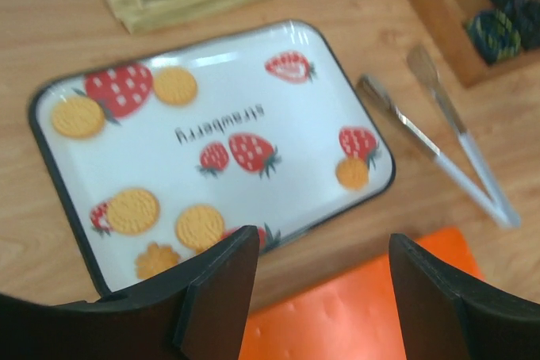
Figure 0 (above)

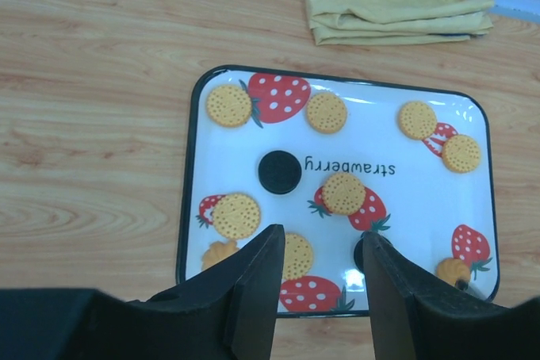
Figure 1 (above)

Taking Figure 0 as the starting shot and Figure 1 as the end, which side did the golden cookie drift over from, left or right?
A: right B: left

B

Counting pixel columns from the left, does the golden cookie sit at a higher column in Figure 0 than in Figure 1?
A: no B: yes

A

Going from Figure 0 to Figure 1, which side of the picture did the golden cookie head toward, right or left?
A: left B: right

B

